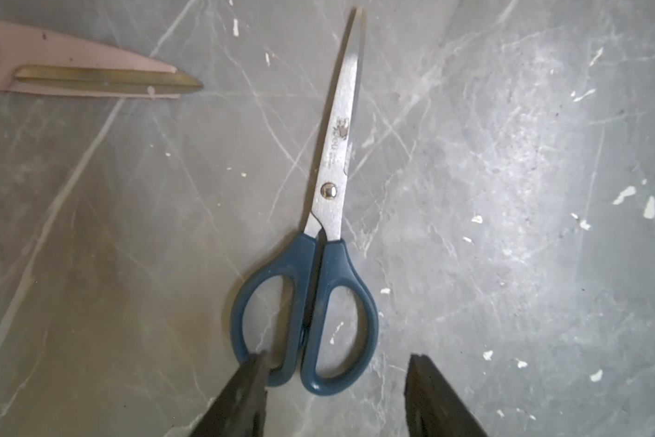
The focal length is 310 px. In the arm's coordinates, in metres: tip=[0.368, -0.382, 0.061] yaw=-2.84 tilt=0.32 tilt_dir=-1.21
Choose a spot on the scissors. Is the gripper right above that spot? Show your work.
Scissors: at (328, 273)
Spot straight below the gripper: (335, 294)
Gap right in the image: about -0.003 m
Gap up in the image: about 0.009 m
Image right, in the arm's axes = (cos(yaw), sin(yaw)) = (cos(-2.84), sin(-2.84)) = (-0.955, -0.297)
Image up, in the arm's axes = (-sin(yaw), cos(yaw)) = (0.297, -0.955)
Move = gap right * image right + gap up * image up = -0.003 * (-0.955, -0.297) + 0.009 * (0.297, -0.955) = (0.006, -0.008) m
New position = tip + move = (0.368, -0.382) + (0.006, -0.008) = (0.374, -0.390) m
Distance to move = sqrt(0.006^2 + (-0.008)^2) = 0.010 m
Lined up (within 0.02 m)? 0.010 < 0.02, so yes
